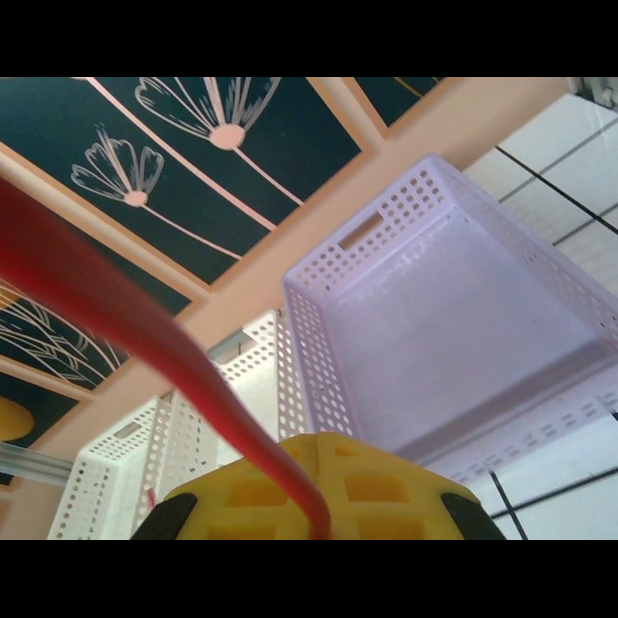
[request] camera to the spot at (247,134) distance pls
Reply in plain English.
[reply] Close to 47.4 centimeters.
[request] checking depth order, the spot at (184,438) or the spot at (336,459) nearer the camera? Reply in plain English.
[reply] Pretty sure it's the spot at (336,459).
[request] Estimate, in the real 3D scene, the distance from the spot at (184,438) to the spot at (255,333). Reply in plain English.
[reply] Looks like 17.8 centimeters.
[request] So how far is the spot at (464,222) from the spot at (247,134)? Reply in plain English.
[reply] The distance is about 29.1 centimeters.
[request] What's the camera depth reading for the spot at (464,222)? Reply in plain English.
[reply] Close to 46.9 centimeters.
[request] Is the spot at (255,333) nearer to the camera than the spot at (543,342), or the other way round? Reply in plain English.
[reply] The spot at (543,342) is closer to the camera.
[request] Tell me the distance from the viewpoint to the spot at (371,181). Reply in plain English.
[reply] Somewhere near 53.5 centimeters.
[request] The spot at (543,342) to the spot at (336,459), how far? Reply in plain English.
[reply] Close to 32.8 centimeters.
